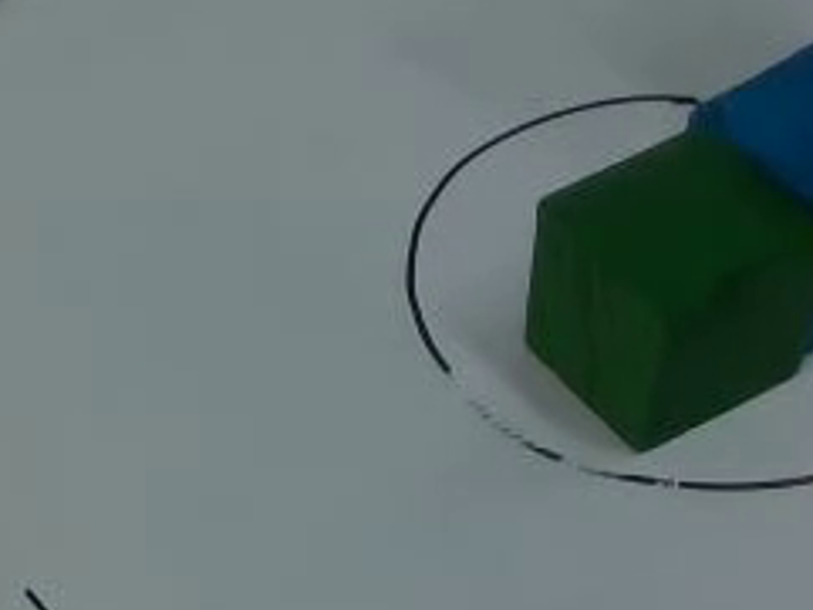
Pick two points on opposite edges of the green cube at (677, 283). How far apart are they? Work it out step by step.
Physical span: about 6.6 cm
Edge pixels: (620, 162), (734, 403)
Span in pixels = sqrt((734 - 620)^2 + (403 - 162)^2) = 267 px
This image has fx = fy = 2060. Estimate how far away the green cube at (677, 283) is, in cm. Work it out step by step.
Depth = focal length * physical span / span in pixels = 2060 * 6.6 / 267 = 50.9 cm
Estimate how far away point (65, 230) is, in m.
0.597
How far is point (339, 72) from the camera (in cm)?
63.1
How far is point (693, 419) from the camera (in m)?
0.515
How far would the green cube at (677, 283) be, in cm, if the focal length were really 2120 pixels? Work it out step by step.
Depth = focal length * physical span / span in pixels = 2120 * 6.6 / 267 = 52.4 cm
